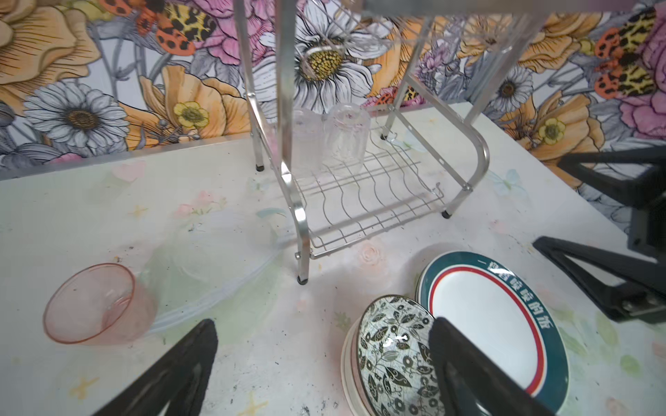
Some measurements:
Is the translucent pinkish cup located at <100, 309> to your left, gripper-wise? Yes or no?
Yes
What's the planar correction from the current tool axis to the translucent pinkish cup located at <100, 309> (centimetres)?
Shift 28.3 centimetres left and 16.3 centimetres down.
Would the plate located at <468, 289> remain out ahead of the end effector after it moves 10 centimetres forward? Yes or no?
Yes
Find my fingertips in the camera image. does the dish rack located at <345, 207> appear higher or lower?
In the camera image, the dish rack located at <345, 207> appears higher than the fingertips.
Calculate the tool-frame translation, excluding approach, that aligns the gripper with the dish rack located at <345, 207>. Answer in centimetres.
Go 4.5 centimetres right and 12.2 centimetres down.
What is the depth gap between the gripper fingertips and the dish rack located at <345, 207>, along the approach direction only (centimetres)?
About 33.0 centimetres.
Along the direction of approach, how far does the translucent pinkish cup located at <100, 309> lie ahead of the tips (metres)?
Approximately 0.150 metres.
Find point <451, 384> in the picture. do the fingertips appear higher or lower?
The fingertips are higher in the picture.
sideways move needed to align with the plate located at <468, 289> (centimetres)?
About 23.1 centimetres right.
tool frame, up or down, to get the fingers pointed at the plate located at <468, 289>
It's down.
